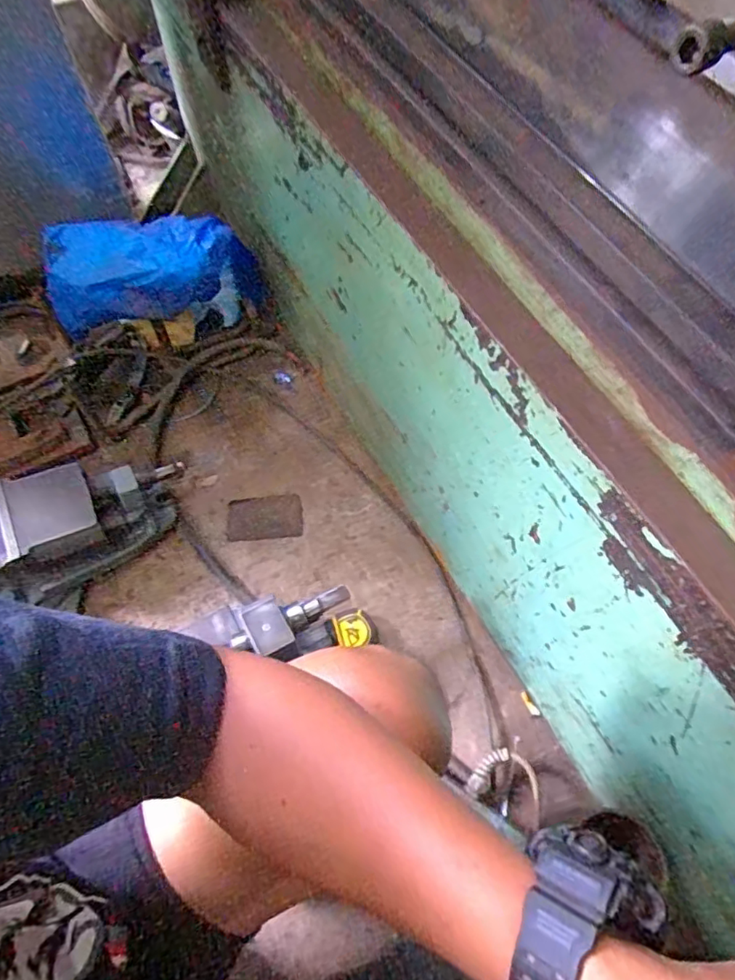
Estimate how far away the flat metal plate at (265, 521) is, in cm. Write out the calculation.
Edge pixels: (226, 522), (303, 516)
Physical size ≈ 12.4 cm
Size in pixels = √((303 - 226)² + (522 - 516)²) = 77 px
Focal length ≈ 570 px
Depth = focal length × physical size / size in pixels = 570 × 12.4 / 77 = 91.8 cm
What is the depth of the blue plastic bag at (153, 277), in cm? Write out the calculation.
Edge pixels: (44, 283), (258, 266)
Physical size ≈ 34.2 cm
Size in pixels = √((258 - 44)² + (283 - 266)²) = 215 px
Depth = focal length × physical size / size in pixels = 570 × 34.2 / 215 = 90.7 cm
